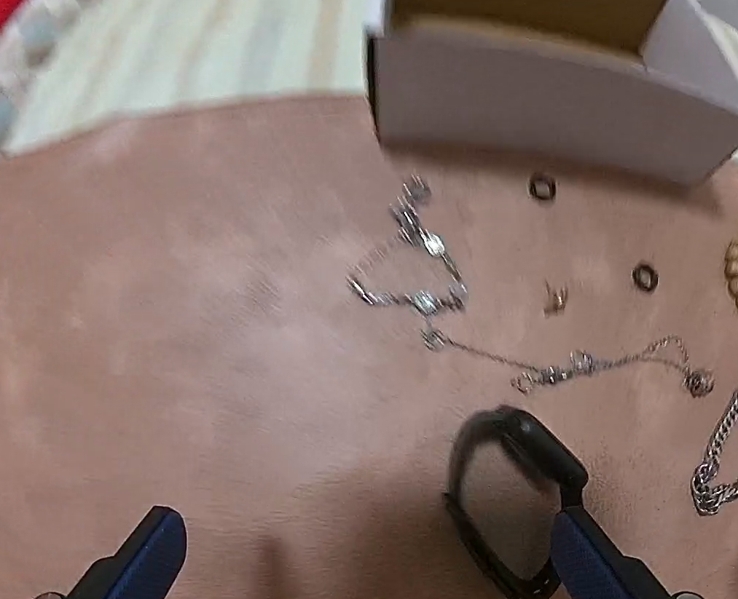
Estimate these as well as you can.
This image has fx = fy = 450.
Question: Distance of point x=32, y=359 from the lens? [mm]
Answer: 179 mm.

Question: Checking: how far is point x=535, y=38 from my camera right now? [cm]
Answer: About 23.2 cm from the camera.

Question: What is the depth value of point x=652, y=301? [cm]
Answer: Approximately 17.7 cm.

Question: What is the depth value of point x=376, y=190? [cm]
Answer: It's 19.8 cm away.

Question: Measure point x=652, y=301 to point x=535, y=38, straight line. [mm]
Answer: I'd say 176 mm.

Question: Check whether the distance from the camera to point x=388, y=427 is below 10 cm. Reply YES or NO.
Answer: NO

